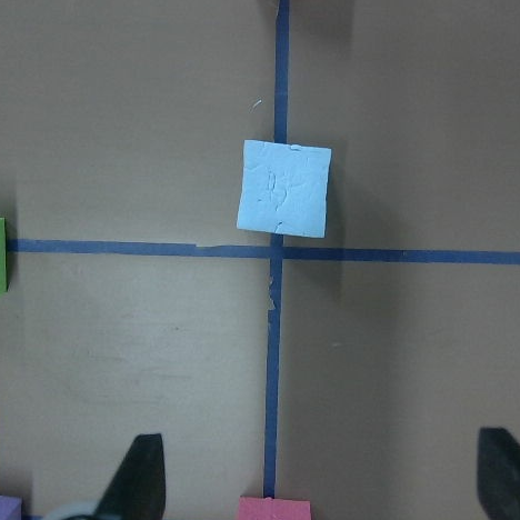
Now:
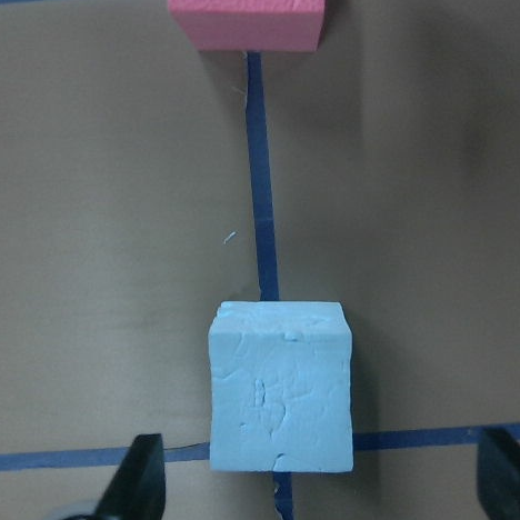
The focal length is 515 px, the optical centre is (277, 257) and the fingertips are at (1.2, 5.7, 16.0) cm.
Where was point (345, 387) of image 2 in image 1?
[323, 182]
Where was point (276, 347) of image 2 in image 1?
[285, 153]
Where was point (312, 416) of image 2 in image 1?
[302, 199]
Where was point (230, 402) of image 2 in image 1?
[253, 185]
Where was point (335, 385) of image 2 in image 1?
[318, 180]
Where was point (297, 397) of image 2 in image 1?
[294, 186]
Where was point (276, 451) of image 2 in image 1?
[278, 220]
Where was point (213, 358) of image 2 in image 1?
[246, 155]
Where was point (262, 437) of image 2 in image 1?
[271, 210]
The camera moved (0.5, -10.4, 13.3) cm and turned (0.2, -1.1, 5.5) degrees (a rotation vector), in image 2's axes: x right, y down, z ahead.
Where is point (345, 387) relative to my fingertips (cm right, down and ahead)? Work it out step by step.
Same point in image 1: (323, 182)
Lens distortion: small
With the camera's turn undone = (323, 182) rotated by (-0.2, 1.1, -5.5) degrees = (326, 179)
Disparity in y = 179 - 387 = -208 px
Pixels from centre = 179 - 257 = -78 px
Depth = (focal length · move down - pixels from centre · move ahead) / disparity = (515 · (-10.4) - (-78) · 13.3) / (-208) = (-5356 - (-1037.4)) / (-208) = -4318.6 / (-208) = 20.8 cm
Right of the camera = (x - centre x) · depth / focal length = (345 - 277) · 20.8 / 515 = 2.7 cm
Down from the camera = (y - centre y) · depth / focal length = (387 - 257) · 20.8 / 515 = 5.3 cm
From the fingertips = (right, down, depth) - fingertips = (2.7, 5.3, 20.8) - (1.2, 5.7, 16.0) = (1.5, -0.4, 4.8) cm
Would closing now pinch that exact spot? no
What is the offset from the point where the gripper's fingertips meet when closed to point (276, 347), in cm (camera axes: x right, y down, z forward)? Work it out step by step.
Same point in image 1: (285, 153)
Lens distortion: small
With the camera's turn undone = (285, 153) rotated by (-0.2, 1.1, -5.5) degrees = (285, 154)
Disparity in y = 154 - 347 = -193 px
Pixels from centre = 154 - 257 = -103 px
Depth = (focal length · move down - pixels from centre · move ahead) / disparity = (515 · (-10.4) - (-103) · 13.3) / (-193) = (-5356 - (-1369.9)) / (-193) = -3986.1 / (-193) = 20.7 cm
Right of the camera = (x - centre x) · depth / focal length = (276 - 277) · 20.7 / 515 = 0.0 cm
Down from the camera = (y - centre y) · depth / focal length = (347 - 257) · 20.7 / 515 = 3.6 cm
From the fingertips = (right, down, depth) - fingertips = (0.0, 3.6, 20.7) - (1.2, 5.7, 16.0) = (-1.2, -2.1, 4.7) cm
Would closing now pinch that exact spot? no
